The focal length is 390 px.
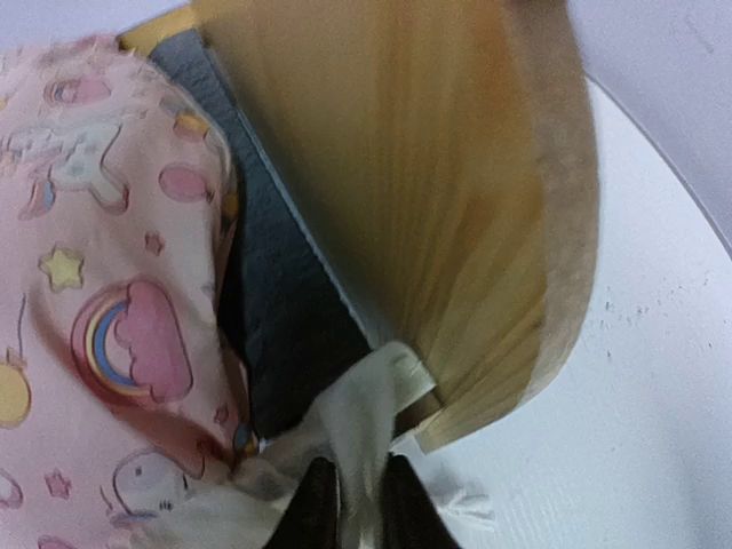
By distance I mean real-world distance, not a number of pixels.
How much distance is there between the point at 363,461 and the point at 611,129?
1.193 feet

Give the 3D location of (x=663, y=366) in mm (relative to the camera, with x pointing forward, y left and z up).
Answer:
(194, -194, -58)

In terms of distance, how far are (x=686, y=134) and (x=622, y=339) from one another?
24.8 centimetres

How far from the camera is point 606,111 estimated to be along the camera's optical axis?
311mm

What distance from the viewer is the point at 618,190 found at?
0.860ft

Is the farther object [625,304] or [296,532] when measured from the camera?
[625,304]

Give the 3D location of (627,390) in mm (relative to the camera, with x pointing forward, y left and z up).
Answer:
(190, -160, -68)

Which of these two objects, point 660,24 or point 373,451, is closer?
point 373,451

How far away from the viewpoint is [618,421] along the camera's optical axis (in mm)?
182

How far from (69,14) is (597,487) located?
0.656 meters

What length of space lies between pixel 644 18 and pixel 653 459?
399mm

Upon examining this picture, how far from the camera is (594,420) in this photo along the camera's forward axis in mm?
185

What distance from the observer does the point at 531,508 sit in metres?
0.166

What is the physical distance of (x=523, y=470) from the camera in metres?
0.177

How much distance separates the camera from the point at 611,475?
0.168m

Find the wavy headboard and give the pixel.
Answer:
(458, 195)

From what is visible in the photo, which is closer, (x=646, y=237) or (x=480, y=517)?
(x=480, y=517)

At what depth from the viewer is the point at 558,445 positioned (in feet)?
0.593
